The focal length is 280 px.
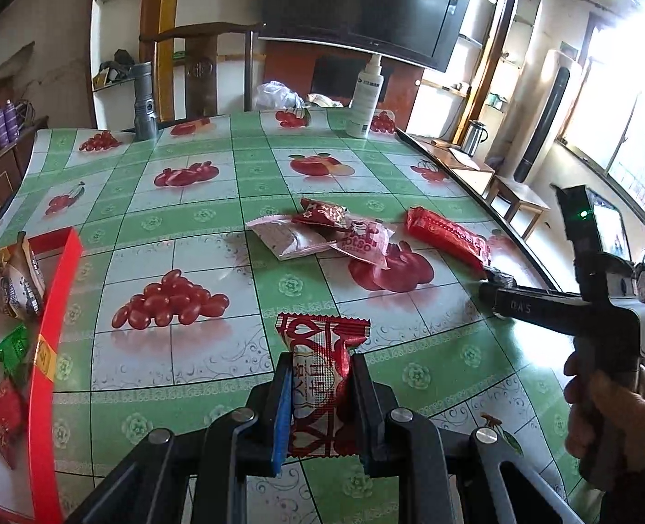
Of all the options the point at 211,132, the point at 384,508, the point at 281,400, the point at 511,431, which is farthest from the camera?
the point at 211,132

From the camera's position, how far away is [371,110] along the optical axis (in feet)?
1.529

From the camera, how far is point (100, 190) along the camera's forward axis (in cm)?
28.9

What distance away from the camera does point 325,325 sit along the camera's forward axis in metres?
0.119

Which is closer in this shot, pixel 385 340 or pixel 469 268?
pixel 385 340

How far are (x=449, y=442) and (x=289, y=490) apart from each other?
106 millimetres

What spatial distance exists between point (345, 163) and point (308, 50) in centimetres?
130.6

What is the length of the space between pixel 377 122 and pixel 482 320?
1.567 feet

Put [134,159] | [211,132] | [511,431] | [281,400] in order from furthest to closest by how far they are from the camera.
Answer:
[211,132]
[134,159]
[511,431]
[281,400]

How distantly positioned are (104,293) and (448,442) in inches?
9.88

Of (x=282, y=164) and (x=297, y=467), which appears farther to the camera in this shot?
(x=282, y=164)

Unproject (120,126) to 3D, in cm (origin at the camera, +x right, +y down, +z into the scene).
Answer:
(-101.7, -71.9, 104.9)

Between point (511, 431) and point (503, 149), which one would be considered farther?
point (503, 149)

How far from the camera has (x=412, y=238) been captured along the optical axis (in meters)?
0.297

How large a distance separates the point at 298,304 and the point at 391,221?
0.160m

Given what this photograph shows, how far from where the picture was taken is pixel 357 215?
11.30 inches

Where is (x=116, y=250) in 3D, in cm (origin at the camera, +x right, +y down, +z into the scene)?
(-19.7, -1.6, 21.9)

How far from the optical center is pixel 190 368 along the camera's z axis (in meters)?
0.160

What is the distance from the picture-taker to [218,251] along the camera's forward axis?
0.778 feet

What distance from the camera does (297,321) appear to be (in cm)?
12.1

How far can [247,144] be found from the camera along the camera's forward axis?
16.22 inches

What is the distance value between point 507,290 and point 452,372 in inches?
2.99

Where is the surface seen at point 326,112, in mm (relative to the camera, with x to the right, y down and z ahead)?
(8, -308, 525)
